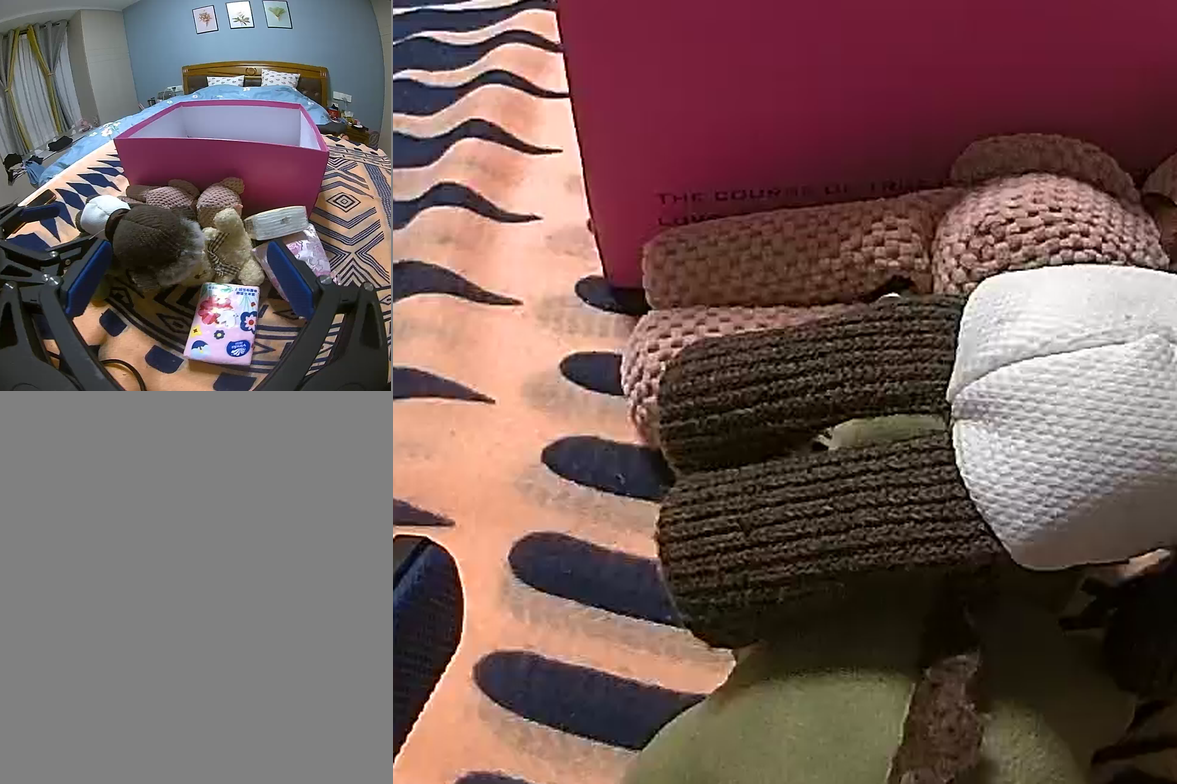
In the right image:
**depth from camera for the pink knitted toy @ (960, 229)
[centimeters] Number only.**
19.0

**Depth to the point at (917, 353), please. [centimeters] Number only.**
13.0

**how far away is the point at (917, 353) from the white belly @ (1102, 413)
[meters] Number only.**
0.033

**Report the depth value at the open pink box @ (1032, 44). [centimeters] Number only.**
18.5

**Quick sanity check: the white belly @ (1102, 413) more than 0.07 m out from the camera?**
Yes.

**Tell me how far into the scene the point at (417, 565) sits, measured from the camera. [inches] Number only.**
4.1

